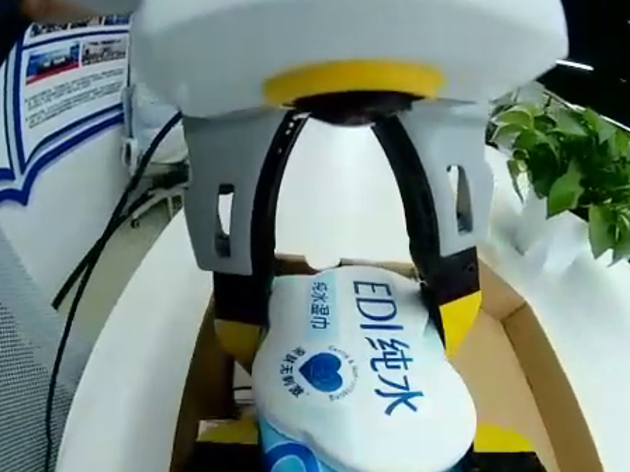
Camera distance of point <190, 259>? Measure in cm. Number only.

36.2

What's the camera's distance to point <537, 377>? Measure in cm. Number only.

20.4

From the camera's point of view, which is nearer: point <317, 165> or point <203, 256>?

point <203, 256>

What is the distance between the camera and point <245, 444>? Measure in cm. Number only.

7.1

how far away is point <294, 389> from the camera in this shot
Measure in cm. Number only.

8.2

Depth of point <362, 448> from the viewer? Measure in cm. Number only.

6.2

